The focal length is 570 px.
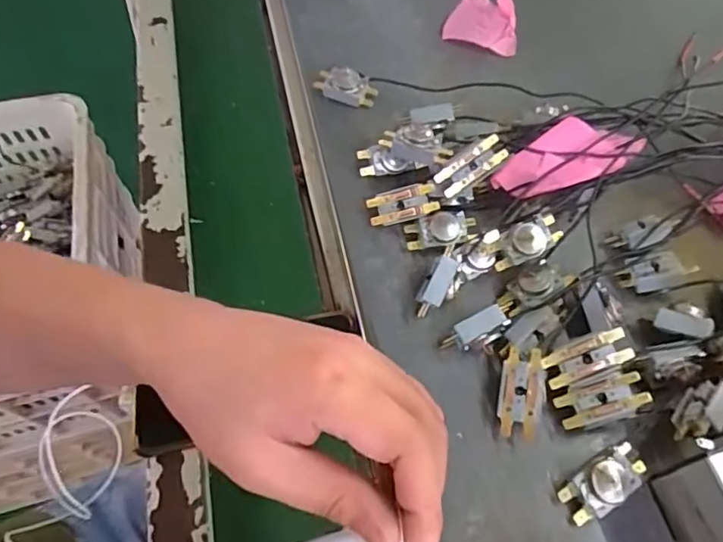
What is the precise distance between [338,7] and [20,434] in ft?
2.262

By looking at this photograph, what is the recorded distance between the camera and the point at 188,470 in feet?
1.381

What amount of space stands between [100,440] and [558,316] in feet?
2.396

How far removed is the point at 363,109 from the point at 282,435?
374mm

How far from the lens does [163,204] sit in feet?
1.696

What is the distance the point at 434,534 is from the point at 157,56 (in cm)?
56.2

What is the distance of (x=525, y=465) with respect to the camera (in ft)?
1.294

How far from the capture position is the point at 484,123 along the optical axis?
0.488 metres

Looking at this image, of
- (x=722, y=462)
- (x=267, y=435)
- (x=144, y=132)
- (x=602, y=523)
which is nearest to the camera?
(x=267, y=435)

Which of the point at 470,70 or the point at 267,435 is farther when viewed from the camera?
the point at 470,70

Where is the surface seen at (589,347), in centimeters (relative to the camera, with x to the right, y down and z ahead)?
(15.8, 5.1, 39.2)

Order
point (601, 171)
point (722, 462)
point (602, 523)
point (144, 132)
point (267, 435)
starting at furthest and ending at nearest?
point (144, 132) > point (601, 171) > point (602, 523) > point (722, 462) > point (267, 435)

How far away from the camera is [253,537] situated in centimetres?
40.3

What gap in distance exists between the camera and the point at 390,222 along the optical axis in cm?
46.5

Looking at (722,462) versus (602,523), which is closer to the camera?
(722,462)

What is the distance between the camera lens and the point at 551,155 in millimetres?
448

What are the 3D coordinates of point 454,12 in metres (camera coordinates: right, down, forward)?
(0.104, -0.288, 0.595)

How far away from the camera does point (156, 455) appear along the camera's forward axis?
0.422 metres

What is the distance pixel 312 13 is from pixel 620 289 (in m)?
0.425

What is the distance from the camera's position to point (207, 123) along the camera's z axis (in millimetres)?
582

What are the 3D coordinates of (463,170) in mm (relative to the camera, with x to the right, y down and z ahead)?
(83, -82, 445)

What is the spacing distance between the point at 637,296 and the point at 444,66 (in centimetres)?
29.8

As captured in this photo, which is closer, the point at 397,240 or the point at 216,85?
the point at 397,240
